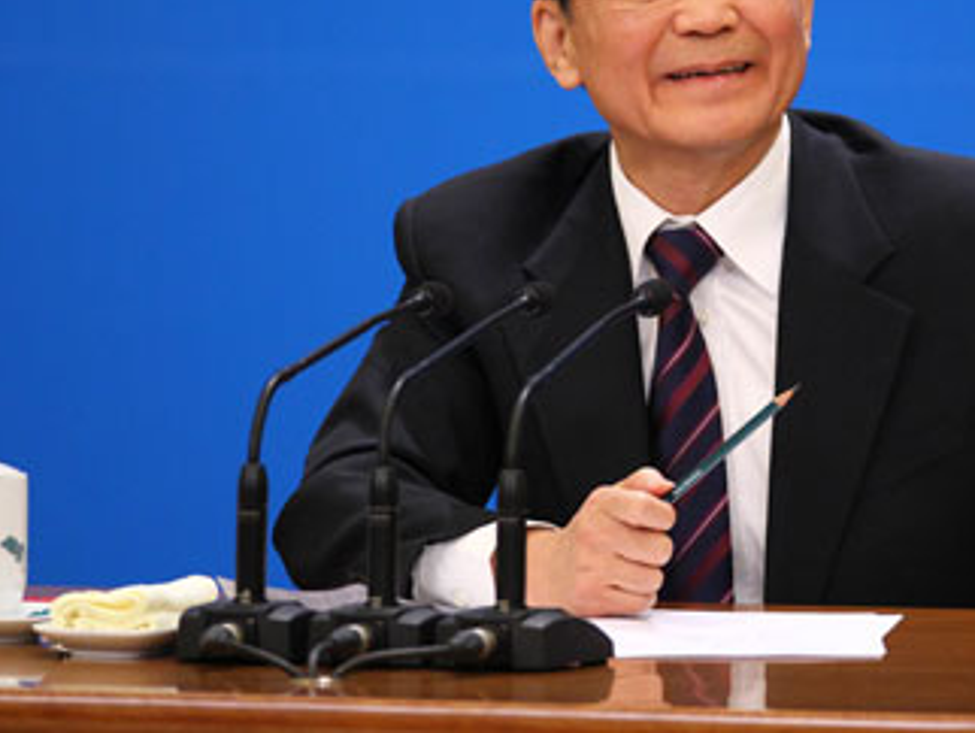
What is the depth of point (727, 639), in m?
4.690
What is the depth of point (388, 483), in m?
4.614
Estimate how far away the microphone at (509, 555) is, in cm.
458.3
